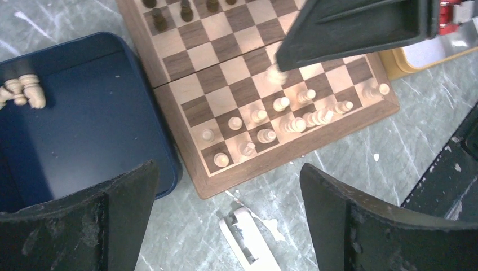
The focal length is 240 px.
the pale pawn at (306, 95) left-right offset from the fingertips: Right 8 cm
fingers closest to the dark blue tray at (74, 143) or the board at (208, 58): The board
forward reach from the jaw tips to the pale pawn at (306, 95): 14 cm
